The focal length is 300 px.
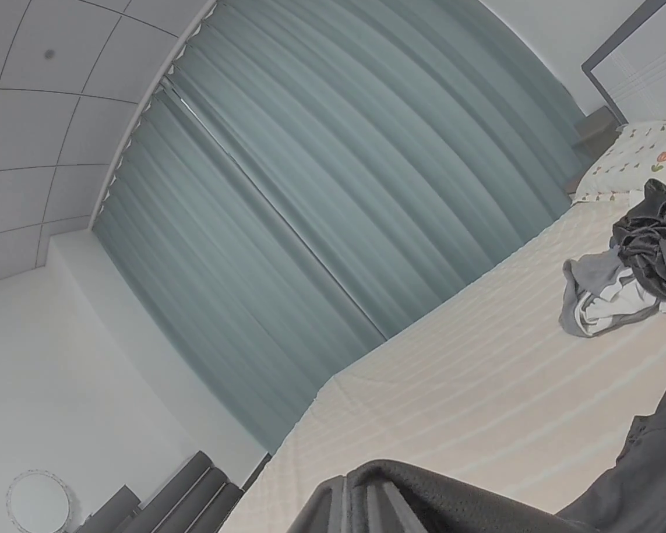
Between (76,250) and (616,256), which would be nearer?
(616,256)

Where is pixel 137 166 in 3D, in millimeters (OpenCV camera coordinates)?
(-1627, -892, 2290)

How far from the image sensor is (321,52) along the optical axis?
1644 mm

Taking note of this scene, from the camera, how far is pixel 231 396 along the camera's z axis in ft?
7.946

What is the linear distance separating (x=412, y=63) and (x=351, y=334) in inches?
64.40

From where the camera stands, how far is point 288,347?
2.098 meters

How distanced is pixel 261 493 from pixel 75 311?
248.9 cm

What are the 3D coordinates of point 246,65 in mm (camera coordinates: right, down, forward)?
(-562, -1331, 1811)

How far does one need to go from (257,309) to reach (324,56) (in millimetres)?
1686

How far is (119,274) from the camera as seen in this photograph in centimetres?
262.1

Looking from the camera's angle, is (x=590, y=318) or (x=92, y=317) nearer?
(x=590, y=318)

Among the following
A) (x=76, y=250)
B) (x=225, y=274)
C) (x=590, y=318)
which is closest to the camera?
(x=590, y=318)

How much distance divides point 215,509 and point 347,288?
1966mm

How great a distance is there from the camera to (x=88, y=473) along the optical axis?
149.4 cm

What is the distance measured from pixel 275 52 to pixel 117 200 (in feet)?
6.204

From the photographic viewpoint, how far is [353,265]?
1.823 metres

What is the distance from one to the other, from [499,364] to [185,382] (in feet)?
8.536

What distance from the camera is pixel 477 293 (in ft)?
3.644

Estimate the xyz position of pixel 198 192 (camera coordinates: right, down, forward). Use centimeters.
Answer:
(-96.2, -55.4, 210.5)

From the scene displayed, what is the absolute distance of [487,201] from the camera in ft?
4.937

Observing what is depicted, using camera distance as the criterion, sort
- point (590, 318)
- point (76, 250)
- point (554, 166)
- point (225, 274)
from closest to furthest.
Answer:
point (590, 318) → point (554, 166) → point (225, 274) → point (76, 250)

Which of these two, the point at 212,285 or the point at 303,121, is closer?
the point at 303,121

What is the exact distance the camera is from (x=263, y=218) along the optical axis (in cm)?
196.6
